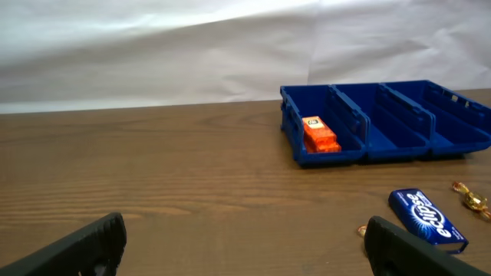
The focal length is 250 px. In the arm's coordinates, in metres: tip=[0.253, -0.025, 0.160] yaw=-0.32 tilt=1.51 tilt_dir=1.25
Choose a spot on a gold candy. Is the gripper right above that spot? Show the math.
Gold candy: pixel (474, 200)
Where the gripper would land: below the image
Offset right in the image ≈ 0.280 m
Offset up in the image ≈ 0.180 m
Image right, in the arm's axes = (cos(yaw), sin(yaw)) = (cos(-0.32), sin(-0.32)) = (0.949, -0.315)
Image up, in the arm's axes = (-sin(yaw), cos(yaw)) = (0.315, 0.949)
Move = offset right × image right + offset up × image up = 0.280 × (0.949, -0.315) + 0.180 × (0.315, 0.949) = (0.322, 0.083) m
Target = tip + move = (0.253, -0.025) + (0.322, 0.083) = (0.575, 0.058) m
Length of the move = √(0.322² + 0.083²) = 0.333 m
Lined up (within 0.02 m)? 0.333 ≥ 0.02, so no
